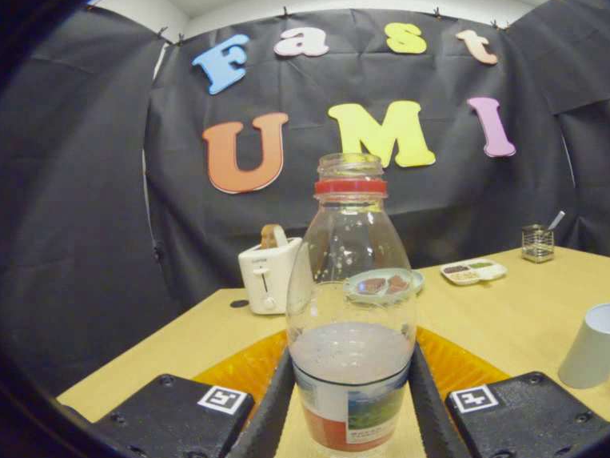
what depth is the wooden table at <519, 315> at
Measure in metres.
I'd say 0.300m.

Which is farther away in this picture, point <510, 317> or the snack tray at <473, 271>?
I think the snack tray at <473, 271>.

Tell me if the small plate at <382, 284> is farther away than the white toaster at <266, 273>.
no

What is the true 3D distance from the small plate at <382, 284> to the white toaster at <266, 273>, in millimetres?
Around 471mm, point to point.

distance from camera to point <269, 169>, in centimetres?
That's 84.5cm.

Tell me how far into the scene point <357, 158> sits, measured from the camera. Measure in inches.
The depth is 4.0in.

